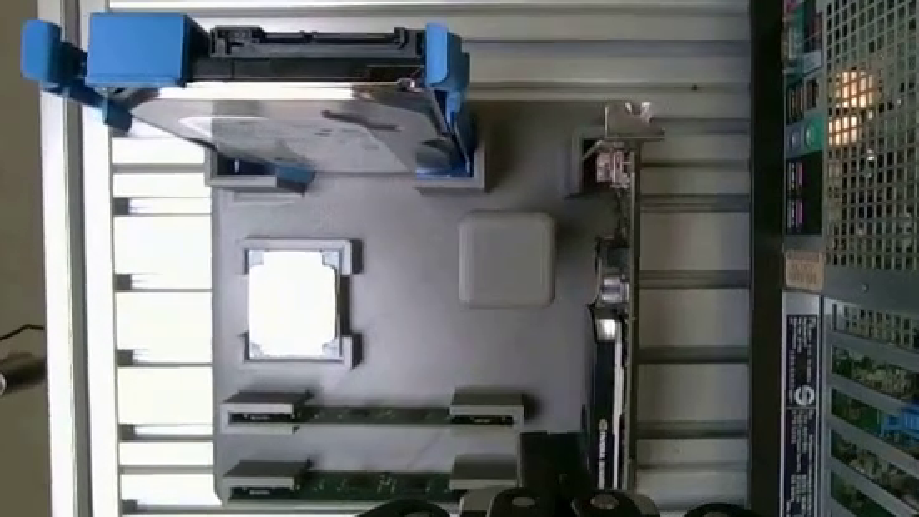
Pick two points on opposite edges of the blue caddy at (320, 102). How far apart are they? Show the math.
Actual size ~ 11.9 cm
Edge pixels: (51, 92), (466, 108)
Apparent size = sqrt((466 - 51)**2 + (108 - 92)**2) = 415 px
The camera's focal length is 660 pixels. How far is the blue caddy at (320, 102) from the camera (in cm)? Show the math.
Depth = focal length * actual size / apparent size = 660 * 11.9 / 415 = 18.9 cm
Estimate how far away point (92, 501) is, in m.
0.346
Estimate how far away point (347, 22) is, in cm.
33.7
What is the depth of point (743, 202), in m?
0.337
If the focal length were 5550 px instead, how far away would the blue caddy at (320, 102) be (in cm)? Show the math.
Depth = focal length * actual size / apparent size = 5550 * 11.9 / 415 = 159.1 cm
